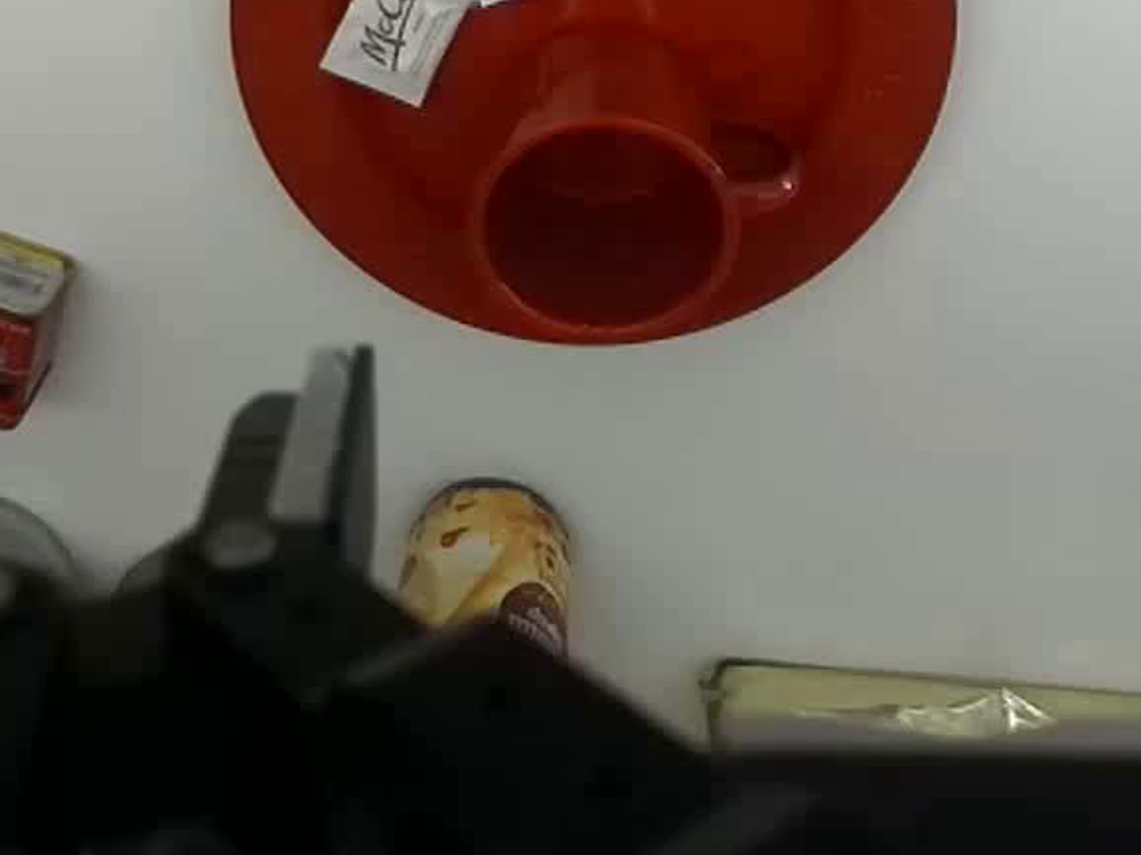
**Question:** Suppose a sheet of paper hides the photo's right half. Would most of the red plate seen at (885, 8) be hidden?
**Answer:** Yes.

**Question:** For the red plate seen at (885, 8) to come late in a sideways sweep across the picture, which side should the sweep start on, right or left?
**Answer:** Left.

